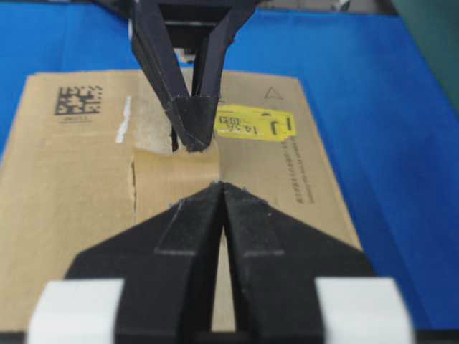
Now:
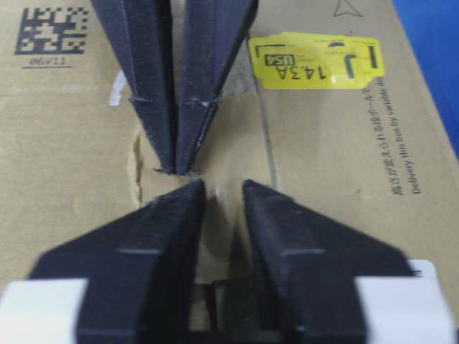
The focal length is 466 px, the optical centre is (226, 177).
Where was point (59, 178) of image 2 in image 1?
[83, 185]
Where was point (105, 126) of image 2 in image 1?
[113, 156]
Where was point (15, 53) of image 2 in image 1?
[54, 114]
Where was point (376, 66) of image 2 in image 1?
[290, 129]
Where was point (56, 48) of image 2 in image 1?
[81, 110]
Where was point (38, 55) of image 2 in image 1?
[69, 115]
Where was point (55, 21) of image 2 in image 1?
[80, 94]
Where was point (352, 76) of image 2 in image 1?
[275, 133]
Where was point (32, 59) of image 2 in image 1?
[66, 117]
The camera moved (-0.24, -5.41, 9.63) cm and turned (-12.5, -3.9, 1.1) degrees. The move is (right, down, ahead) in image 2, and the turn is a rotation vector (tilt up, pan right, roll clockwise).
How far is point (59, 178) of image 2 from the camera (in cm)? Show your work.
Match in image 1: (83, 185)
Lens distortion: small
Corrected for the turn = (83, 185) rotated by (12.5, 3.9, -1.1) degrees = (114, 85)
Parallax in y = 85 − 178 = -93 px
Pixels from centre = 85 − 177 = -92 px
Depth = (focal length × move down − pixels from centre × move ahead) ÷ parallax = (466 × (-5.41) − (-92) × 9.63) ÷ (-93) = (-2521.06 − (-885.96)) ÷ (-93) = -1635.1 ÷ (-93) = 17.6 cm
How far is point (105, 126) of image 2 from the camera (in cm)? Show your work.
Match in image 1: (113, 156)
Lens distortion: small
Corrected for the turn = (113, 156) rotated by (12.5, 3.9, -1.1) degrees = (142, 54)
Parallax in y = 54 − 126 = -72 px
Pixels from centre = 54 − 177 = -123 px
Depth = (focal length × move down − pixels from centre × move ahead) ÷ parallax = (466 × (-5.41) − (-123) × 9.63) ÷ (-72) = (-2521.06 − (-1184.49)) ÷ (-72) = -1336.57 ÷ (-72) = 18.6 cm
